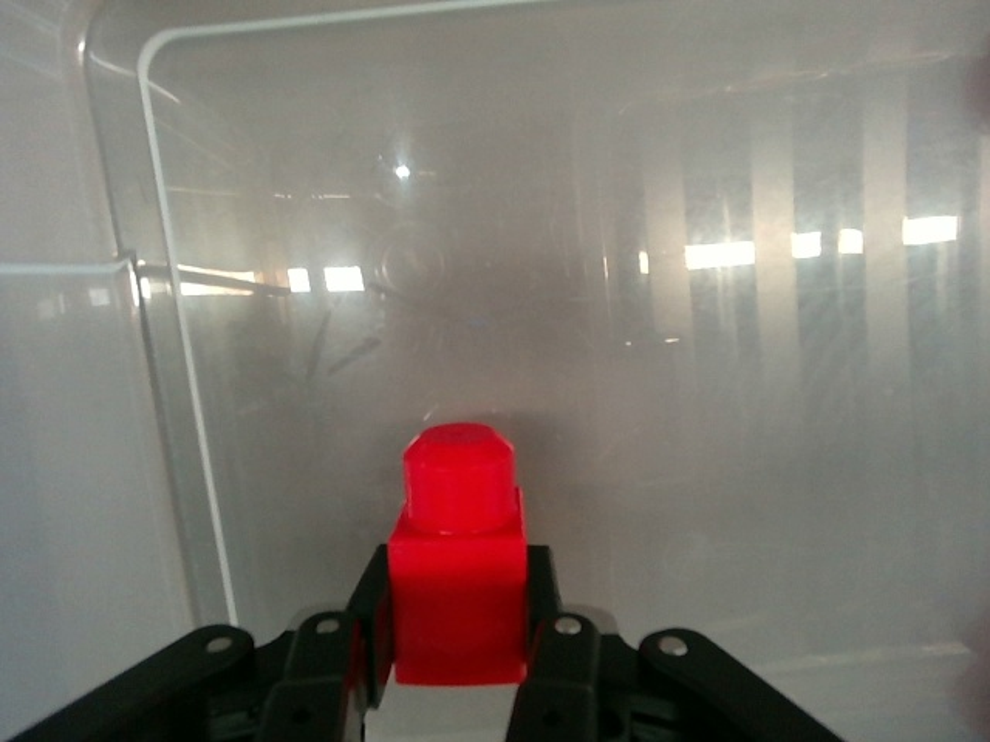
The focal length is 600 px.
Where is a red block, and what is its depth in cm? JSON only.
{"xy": [458, 563], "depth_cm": 13.2}
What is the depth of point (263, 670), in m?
0.112
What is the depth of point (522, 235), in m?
0.161
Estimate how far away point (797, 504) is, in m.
0.171
